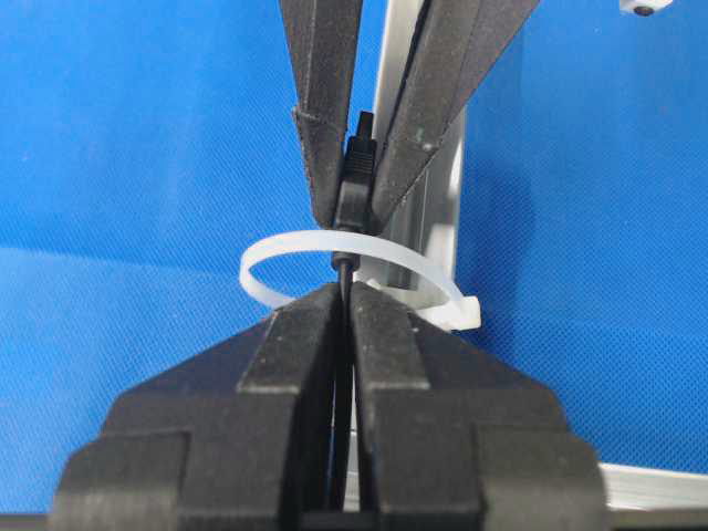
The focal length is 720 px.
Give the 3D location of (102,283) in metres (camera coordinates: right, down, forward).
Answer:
(-0.081, 0.003, 0.235)

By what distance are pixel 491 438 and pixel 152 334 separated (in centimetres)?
17.0

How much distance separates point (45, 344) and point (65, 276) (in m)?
0.02

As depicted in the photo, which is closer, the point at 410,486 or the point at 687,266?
the point at 410,486

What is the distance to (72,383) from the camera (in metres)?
0.22

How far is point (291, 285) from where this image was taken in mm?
233

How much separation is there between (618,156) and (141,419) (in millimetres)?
217

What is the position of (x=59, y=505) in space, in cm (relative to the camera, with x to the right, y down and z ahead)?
(-2.8, 2.2, 6.8)

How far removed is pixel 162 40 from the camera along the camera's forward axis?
0.28m

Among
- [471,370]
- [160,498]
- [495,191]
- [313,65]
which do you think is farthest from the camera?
[495,191]

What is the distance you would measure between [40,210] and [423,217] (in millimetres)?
132

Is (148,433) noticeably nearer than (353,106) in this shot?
Yes

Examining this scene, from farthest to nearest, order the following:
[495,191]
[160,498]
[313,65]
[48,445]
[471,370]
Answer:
1. [495,191]
2. [48,445]
3. [313,65]
4. [471,370]
5. [160,498]

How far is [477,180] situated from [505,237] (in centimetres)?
2.3

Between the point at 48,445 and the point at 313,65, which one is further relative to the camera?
the point at 48,445

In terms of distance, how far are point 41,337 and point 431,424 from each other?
0.18m

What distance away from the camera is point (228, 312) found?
230 millimetres

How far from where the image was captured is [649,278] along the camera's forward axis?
0.762 ft

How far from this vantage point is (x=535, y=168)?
0.823ft

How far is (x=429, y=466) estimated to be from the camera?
0.239 feet

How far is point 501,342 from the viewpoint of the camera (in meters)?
0.22

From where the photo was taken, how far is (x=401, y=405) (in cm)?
8.3

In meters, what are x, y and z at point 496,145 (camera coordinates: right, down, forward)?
(0.052, -0.046, 0.255)
